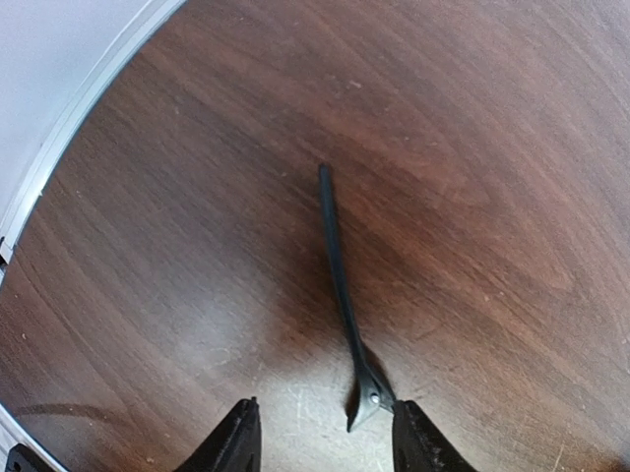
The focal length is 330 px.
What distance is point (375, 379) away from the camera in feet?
0.451

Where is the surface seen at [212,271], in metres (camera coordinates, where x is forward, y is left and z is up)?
(0.134, 0.047, -0.011)

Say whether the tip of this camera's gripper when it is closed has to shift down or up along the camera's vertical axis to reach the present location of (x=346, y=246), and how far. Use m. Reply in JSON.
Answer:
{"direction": "up", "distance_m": 0.053}

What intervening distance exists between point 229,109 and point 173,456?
0.564ft

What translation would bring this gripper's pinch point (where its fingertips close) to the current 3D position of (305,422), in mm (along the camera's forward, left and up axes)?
(45, 9, -28)

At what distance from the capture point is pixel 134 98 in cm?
13.0

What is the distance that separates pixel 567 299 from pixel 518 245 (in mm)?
47

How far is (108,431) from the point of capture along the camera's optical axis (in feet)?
0.435

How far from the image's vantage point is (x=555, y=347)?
14.4 cm

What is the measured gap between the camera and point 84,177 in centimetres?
13.0

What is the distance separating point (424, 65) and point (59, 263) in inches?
8.04

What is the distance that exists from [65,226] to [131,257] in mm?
44

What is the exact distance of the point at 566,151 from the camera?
14.2 cm

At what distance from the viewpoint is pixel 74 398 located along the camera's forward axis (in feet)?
0.430

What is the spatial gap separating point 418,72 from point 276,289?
11.9 centimetres

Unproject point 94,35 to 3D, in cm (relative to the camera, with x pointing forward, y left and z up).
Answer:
(12.7, 12.6, 11.6)

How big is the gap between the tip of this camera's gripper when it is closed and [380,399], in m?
0.054

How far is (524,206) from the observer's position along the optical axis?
141mm

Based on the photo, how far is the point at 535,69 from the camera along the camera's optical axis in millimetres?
141

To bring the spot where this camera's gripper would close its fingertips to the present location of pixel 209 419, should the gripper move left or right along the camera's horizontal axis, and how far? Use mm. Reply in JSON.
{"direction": "left", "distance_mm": 55}

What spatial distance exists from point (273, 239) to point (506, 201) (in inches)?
4.31

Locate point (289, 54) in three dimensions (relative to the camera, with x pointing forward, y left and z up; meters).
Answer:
(0.134, 0.015, 0.088)
